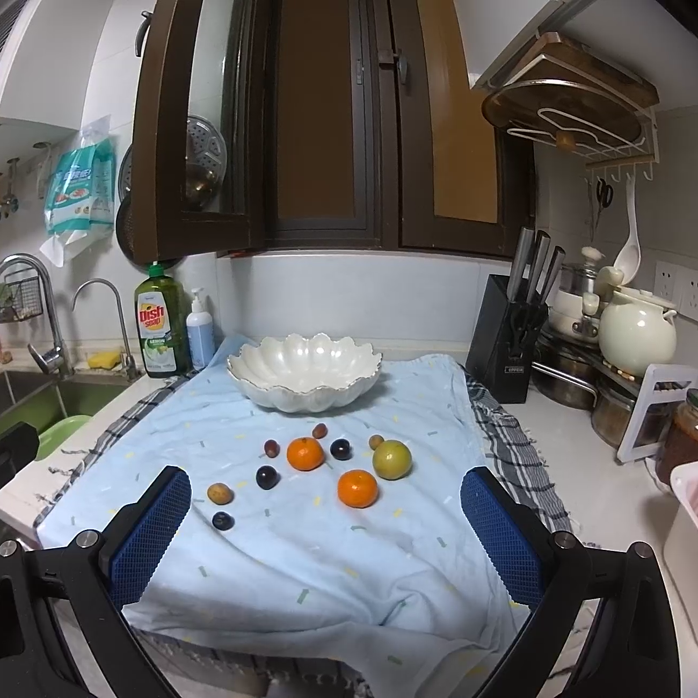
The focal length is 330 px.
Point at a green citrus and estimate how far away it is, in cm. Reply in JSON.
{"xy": [392, 458], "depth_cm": 37.9}
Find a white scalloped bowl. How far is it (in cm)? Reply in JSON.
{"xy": [303, 371], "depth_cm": 69.7}
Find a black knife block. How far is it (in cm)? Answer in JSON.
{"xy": [508, 343], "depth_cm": 53.9}
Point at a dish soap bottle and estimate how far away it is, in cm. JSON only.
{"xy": [159, 321], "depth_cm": 64.3}
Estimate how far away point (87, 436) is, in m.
0.458
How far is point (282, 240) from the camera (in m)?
0.809
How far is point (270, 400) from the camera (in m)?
0.511
